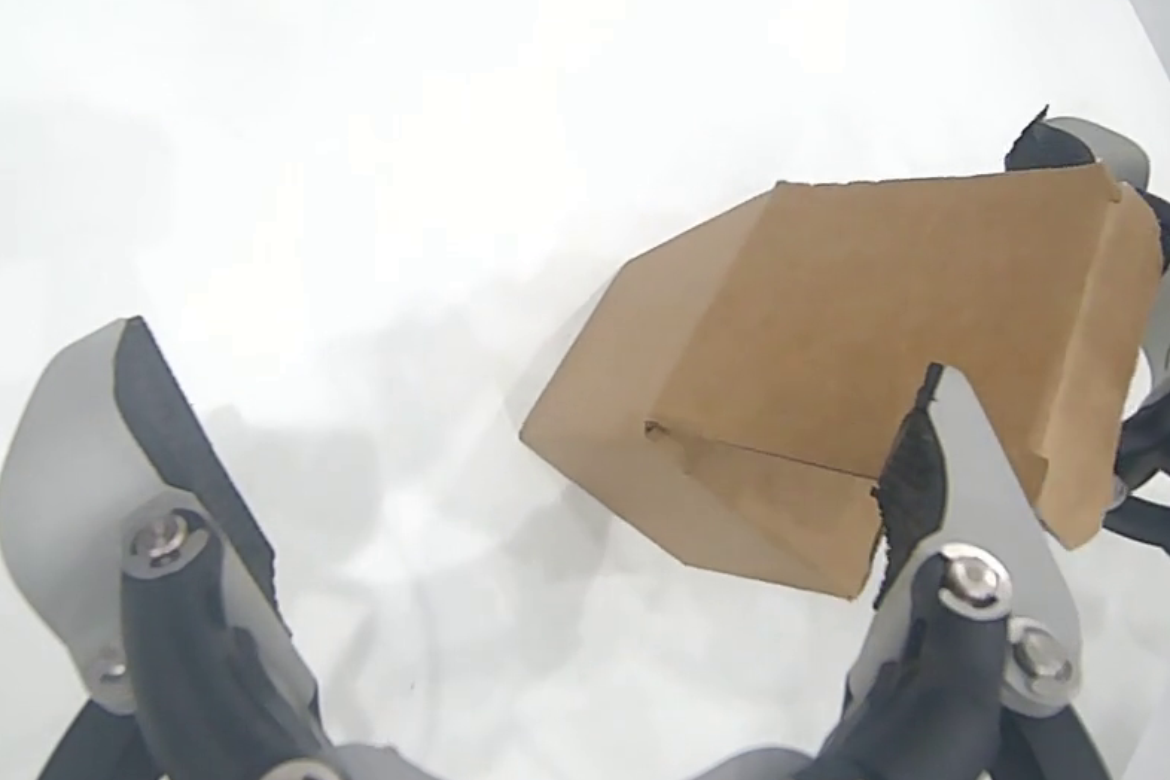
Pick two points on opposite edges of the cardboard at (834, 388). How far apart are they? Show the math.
Actual size ≈ 15.5 cm
Opposite edges: (534, 407), (1133, 371)
Size in pixels = √((1133 − 534)² + (407 − 371)²) = 600 px
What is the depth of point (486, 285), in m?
0.24
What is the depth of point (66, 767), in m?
0.08
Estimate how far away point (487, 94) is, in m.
0.25
